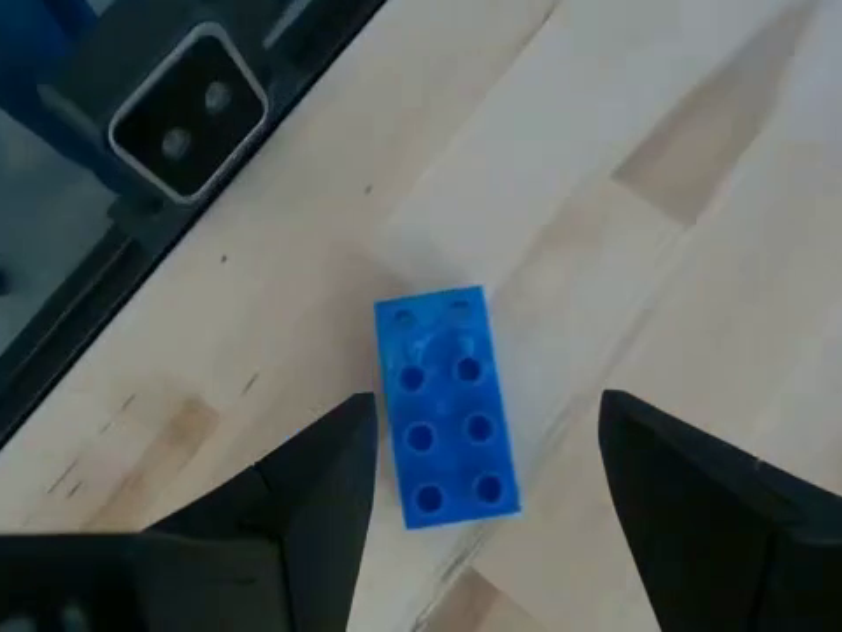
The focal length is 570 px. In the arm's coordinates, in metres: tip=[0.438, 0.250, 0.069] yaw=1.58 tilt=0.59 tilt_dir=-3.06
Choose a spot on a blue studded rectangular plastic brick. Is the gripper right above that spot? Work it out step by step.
Blue studded rectangular plastic brick: pixel (451, 445)
Where the gripper would land: (487, 425)
Error right in the image ≈ -0.010 m
Error up in the image ≈ -0.005 m
Image right, in the arm's axes = (cos(yaw), sin(yaw)) = (cos(1.58), sin(1.58)) = (-0.009, 1.000)
Image up, in the arm's axes = (-sin(yaw), cos(yaw)) = (-1.000, -0.009)
Move = error right × image right + error up × image up = -0.010 × (-0.009, 1.000) + (-0.005) × (-1.000, -0.009) = (0.005, -0.010) m
Goal = tip + move = (0.438, 0.250) + (0.005, -0.010) = (0.443, 0.240) m
Distance to move = √(0.005² + (-0.010)²) = 0.011 m
Lined up (within 0.02 m)? 0.011 < 0.02, so yes
